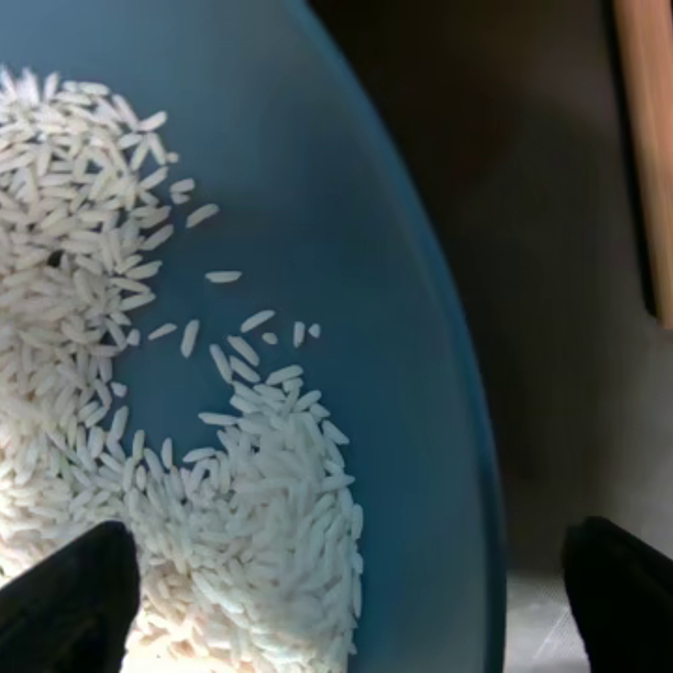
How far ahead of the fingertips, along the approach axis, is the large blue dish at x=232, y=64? about 2.5 cm
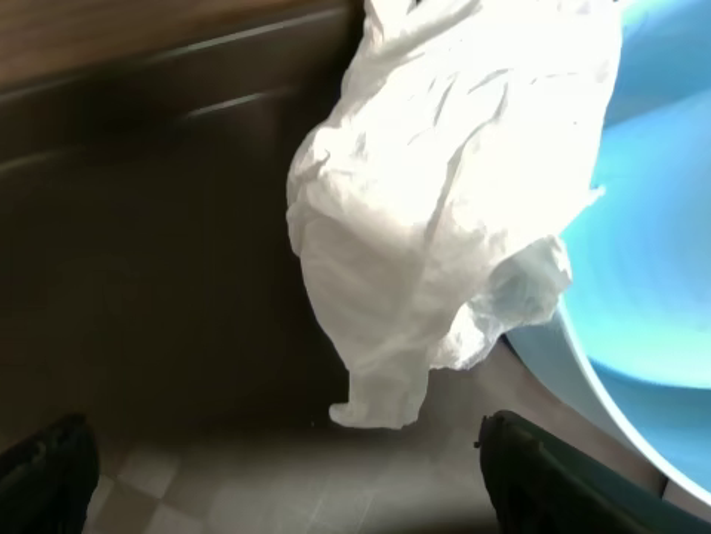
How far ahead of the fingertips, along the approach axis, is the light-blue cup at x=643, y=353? about 2.2 cm
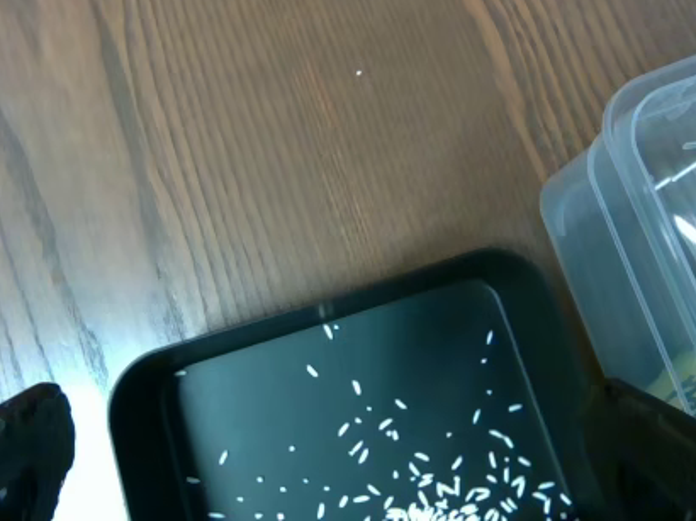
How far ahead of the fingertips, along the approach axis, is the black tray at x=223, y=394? about 12.4 cm
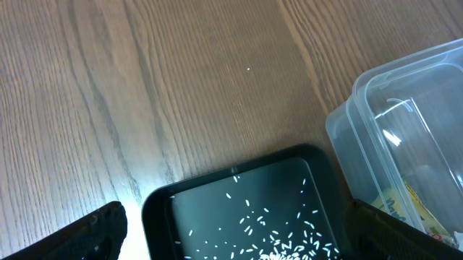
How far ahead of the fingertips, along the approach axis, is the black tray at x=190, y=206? about 12.4 cm
